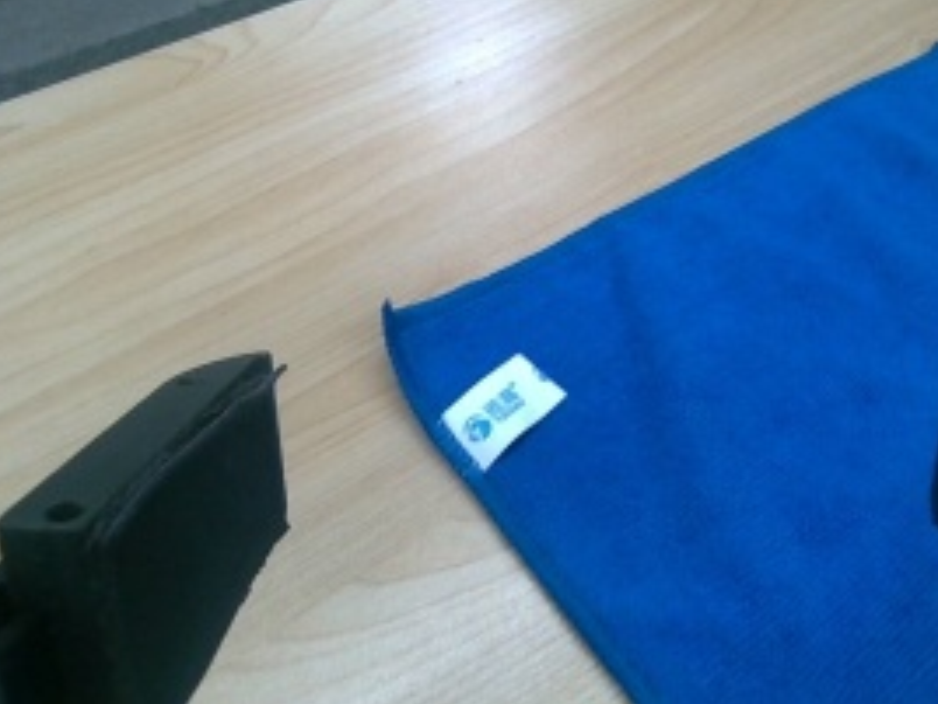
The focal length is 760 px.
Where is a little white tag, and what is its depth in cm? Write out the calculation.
Position in the image: (505, 404)
Edges: (480, 384), (522, 430)
Apparent size = √((522 − 480)² + (430 − 384)²) = 62 px
Physical size ≈ 1.9 cm
Depth = focal length × physical size / apparent size = 760 × 1.9 / 62 = 23.3 cm
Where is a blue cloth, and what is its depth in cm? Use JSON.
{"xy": [750, 316], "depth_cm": 25.0}
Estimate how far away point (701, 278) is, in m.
0.26
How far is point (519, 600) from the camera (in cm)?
19.6
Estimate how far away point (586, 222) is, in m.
0.27
